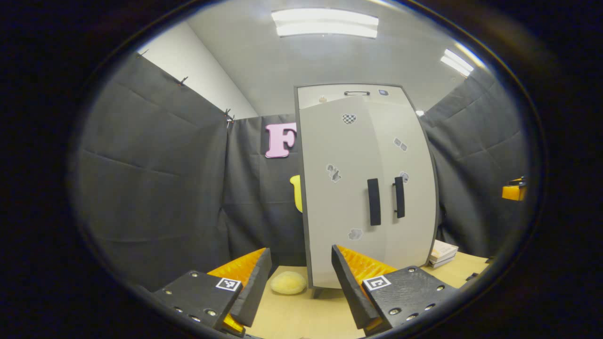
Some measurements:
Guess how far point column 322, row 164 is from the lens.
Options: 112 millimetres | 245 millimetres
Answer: 245 millimetres
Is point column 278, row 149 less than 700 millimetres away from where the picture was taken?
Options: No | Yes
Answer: Yes
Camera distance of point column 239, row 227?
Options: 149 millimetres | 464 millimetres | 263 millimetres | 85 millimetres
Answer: 464 millimetres
